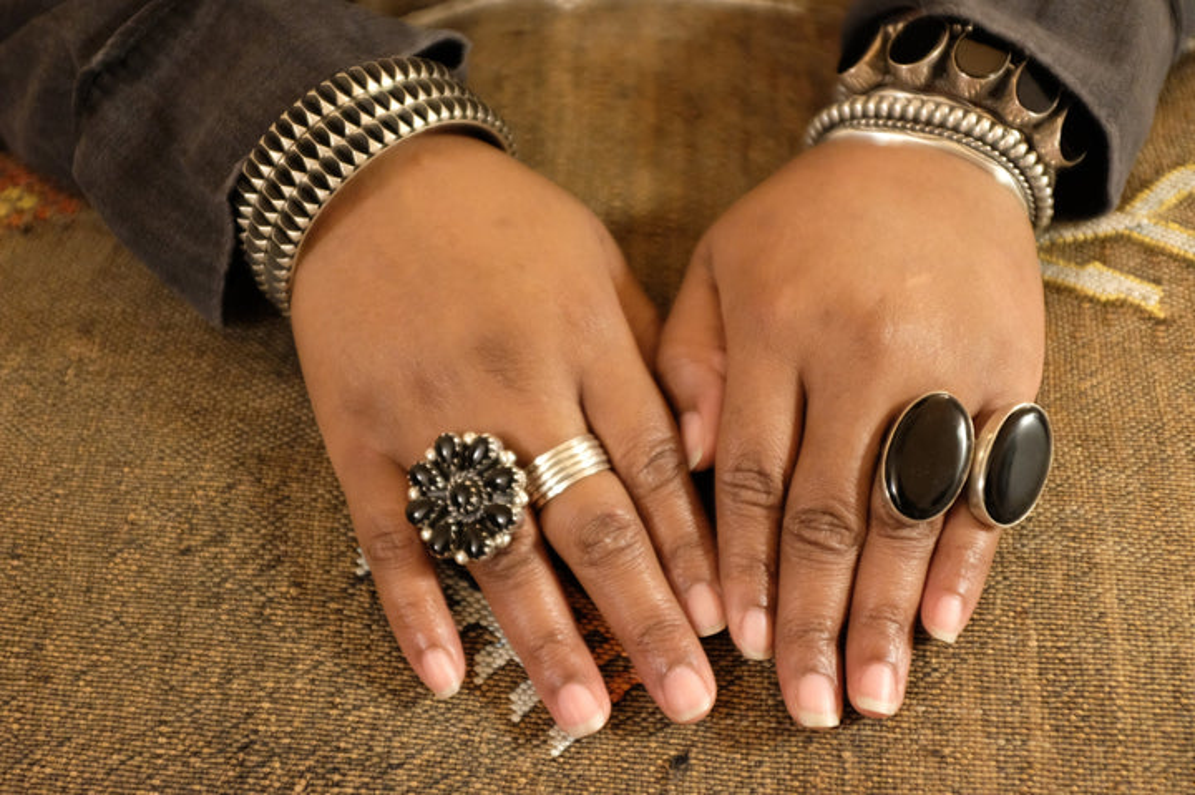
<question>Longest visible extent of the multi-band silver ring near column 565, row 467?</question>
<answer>Roughly 0.8 inches.</answer>
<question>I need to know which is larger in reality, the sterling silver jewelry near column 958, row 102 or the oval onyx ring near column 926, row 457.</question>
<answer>The sterling silver jewelry.</answer>
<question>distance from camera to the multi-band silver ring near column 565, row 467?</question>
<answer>Roughly 11.5 inches.</answer>
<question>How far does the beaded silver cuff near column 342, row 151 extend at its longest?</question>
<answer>Roughly 2.8 inches.</answer>
